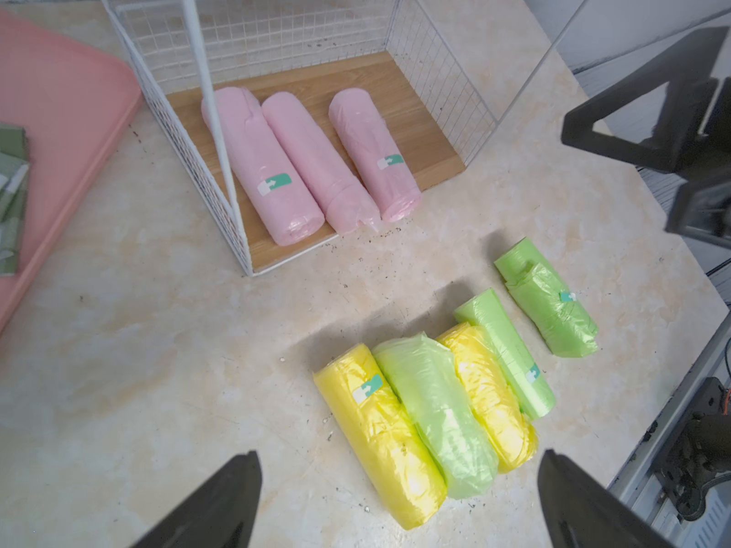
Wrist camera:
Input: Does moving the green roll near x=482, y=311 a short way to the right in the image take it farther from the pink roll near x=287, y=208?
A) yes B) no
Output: A) yes
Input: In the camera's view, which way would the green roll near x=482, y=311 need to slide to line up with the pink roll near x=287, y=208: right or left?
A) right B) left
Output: B) left
